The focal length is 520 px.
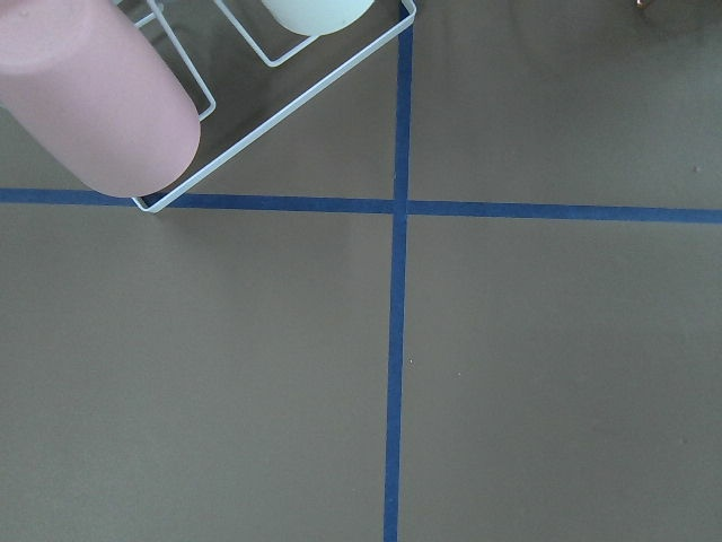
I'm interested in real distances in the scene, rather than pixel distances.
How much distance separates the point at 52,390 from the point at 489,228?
1.063 feet

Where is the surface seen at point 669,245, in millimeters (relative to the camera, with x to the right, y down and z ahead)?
(216, -20, 367)

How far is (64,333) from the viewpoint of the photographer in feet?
1.193

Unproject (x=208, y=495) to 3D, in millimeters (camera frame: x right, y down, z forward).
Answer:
(-108, 155, 368)

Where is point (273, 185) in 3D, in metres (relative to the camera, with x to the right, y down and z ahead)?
(-0.061, -0.061, 0.363)

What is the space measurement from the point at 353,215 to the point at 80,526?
0.956 ft

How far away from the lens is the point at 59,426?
1.199 ft

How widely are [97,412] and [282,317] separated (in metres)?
0.145

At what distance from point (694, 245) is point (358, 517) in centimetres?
30.4

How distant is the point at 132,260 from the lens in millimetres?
363

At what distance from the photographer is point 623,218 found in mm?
366

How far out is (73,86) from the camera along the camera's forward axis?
8.44 inches

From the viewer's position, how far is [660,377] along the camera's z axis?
0.370m

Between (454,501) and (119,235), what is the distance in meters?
0.299

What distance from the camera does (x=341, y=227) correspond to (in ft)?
1.193

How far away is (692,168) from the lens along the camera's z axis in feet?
1.199

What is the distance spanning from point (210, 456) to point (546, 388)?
9.47 inches

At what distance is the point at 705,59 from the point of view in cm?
36.3
